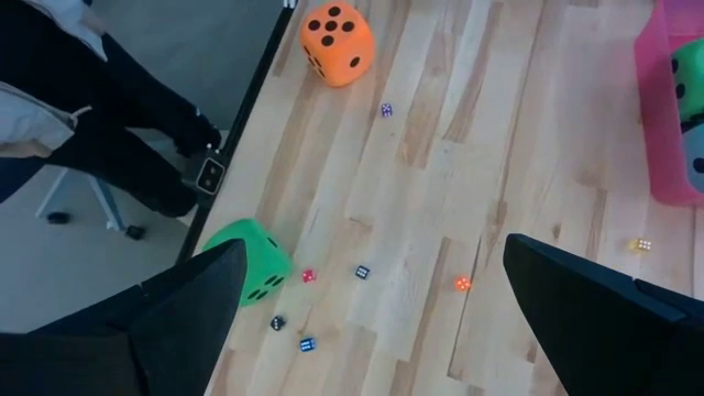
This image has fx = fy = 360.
According to the wrist camera, the orange die located at x=336, y=32 sits relative to the claw's center line at 9 centimetres up.
The distance between the camera and the orange die located at x=336, y=32 comes out to 46 centimetres.
From the hand's current position, the orange die located at x=336, y=32 is to the left.
